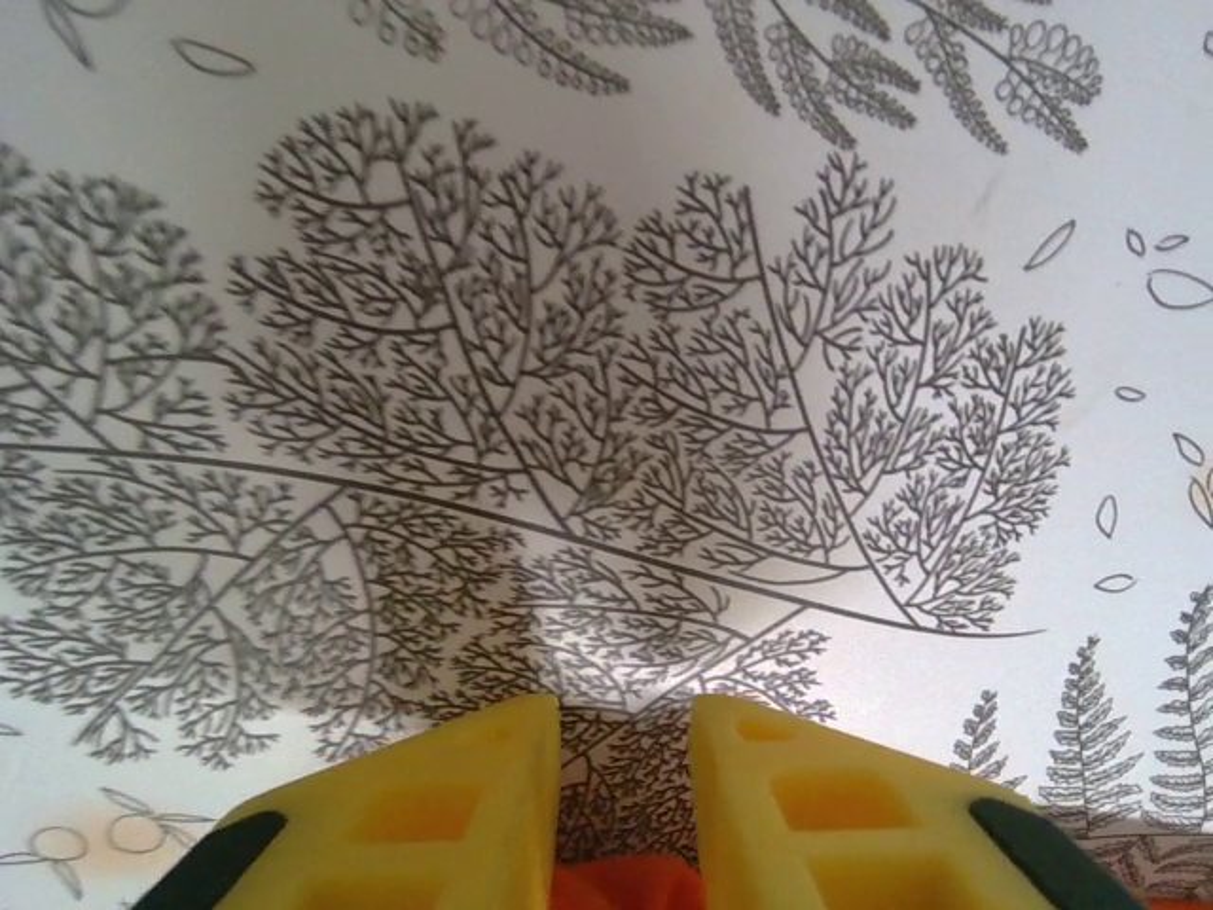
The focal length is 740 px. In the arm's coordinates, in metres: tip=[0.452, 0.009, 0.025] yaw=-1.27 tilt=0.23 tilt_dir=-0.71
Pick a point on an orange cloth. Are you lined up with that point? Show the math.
Orange cloth: pixel (626, 882)
Where the gripper would land: (615, 691)
Offset right in the image ≈ 0.001 m
Offset up in the image ≈ -0.033 m
Image right, in the arm's axes = (cos(yaw), sin(yaw)) = (cos(-1.27), sin(-1.27)) = (0.296, -0.955)
Image up, in the arm's axes = (-sin(yaw), cos(yaw)) = (0.955, 0.296)
Move = offset right · image right + offset up · image up = 0.001 · (0.296, -0.955) + (-0.033) · (0.955, 0.296) = (-0.031, -0.011) m
Goal = tip + move = (0.452, 0.009) + (-0.031, -0.011) = (0.421, -0.002) m
Length of the move = √((-0.031)² + (-0.011)²) = 0.033 m
Lined up (within 0.02 m)? 0.033 ≥ 0.02, so no
